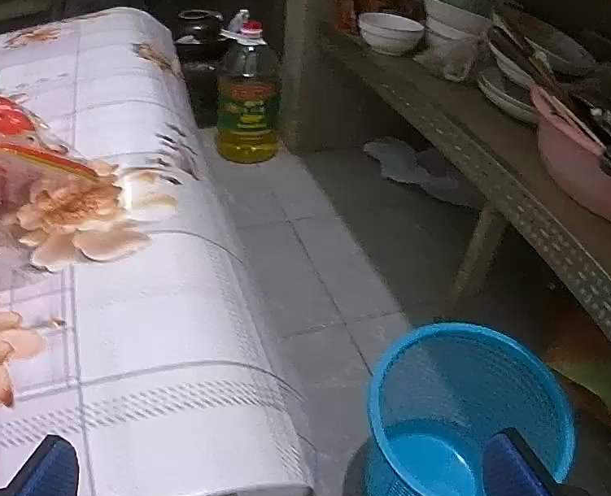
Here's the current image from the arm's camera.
In terms of distance from the camera, does the spot at pixel (106, 75) exceed the spot at pixel (372, 42)? Reply YES or NO.

NO

What's the depth to the spot at pixel (290, 321)? [cm]

86.9 centimetres

What's the z-distance of the spot at pixel (194, 215) from the camera? [cm]

30.7 centimetres

When you look at this picture and think about how far things are from the camera, which would you say is nearer, the spot at pixel (490, 342) or the spot at pixel (419, 206)?

The spot at pixel (490, 342)

Please report the distance between the lens and the spot at pixel (609, 32). [cm]

75.4 centimetres

If you stretched a string from the spot at pixel (106, 75) straight to the spot at pixel (609, 32), how long would it be? [cm]

85.7 centimetres

